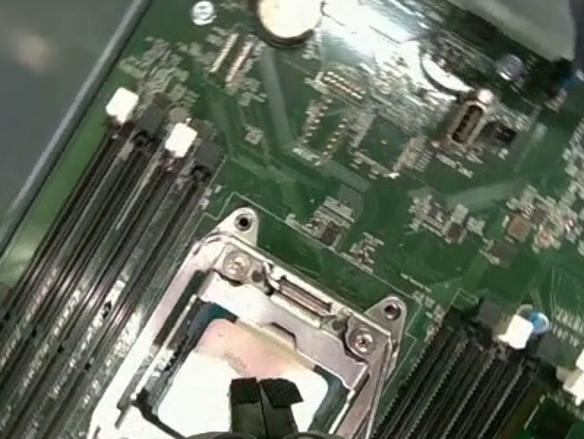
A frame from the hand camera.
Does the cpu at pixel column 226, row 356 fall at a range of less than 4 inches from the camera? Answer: No.
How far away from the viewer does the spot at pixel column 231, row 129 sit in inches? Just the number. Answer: 7.4
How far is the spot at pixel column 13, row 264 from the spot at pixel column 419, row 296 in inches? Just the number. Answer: 5.2
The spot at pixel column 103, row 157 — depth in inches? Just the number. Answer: 7.1
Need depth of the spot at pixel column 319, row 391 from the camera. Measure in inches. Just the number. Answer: 7.3
